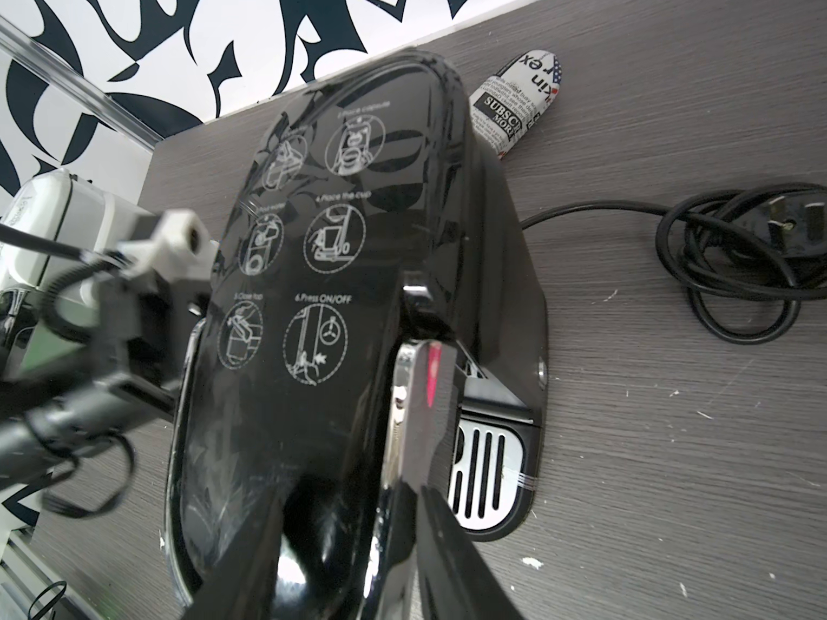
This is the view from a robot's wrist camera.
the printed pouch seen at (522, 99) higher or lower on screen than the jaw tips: higher
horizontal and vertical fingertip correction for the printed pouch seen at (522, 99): right 13.5 cm, up 9.1 cm
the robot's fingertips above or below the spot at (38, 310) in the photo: below
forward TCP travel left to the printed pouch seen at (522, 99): 28.5 cm
